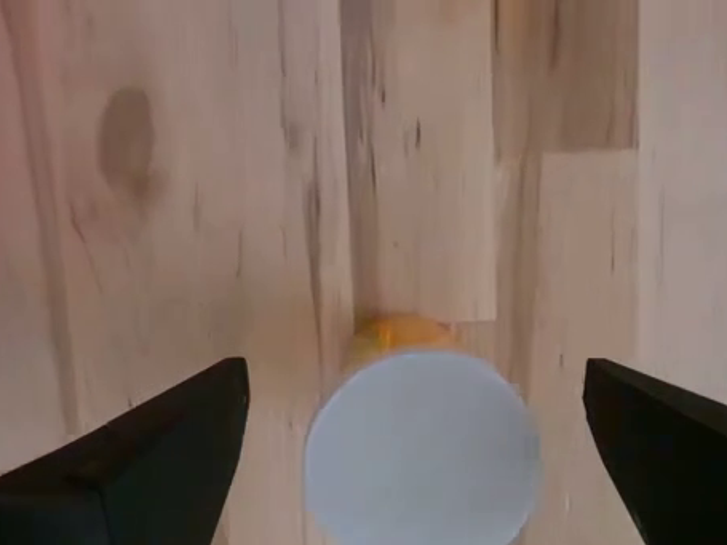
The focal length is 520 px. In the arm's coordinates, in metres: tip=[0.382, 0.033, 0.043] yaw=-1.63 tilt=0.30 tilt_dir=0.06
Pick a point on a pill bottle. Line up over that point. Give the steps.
Pill bottle: pixel (422, 457)
Spot straight below the gripper: (425, 376)
Gap right in the picture ≈ -0.001 m
Gap up in the picture ≈ -0.011 m
Picture right, in the arm's axes = (cos(yaw), sin(yaw)) = (cos(-1.63), sin(-1.63)) = (-0.059, -0.998)
Picture up, in the arm's axes = (-sin(yaw), cos(yaw)) = (0.998, -0.059)
Move = gap right × picture right + gap up × picture up = -0.001 × (-0.059, -0.998) + (-0.011) × (0.998, -0.059) = (-0.011, 0.002) m
Target = tip + move = (0.382, 0.033) + (-0.011, 0.002) = (0.371, 0.035) m
Distance to move = √((-0.011)² + 0.002²) = 0.011 m
Lined up before the move (within 0.02 m)? 0.011 < 0.02, so yes
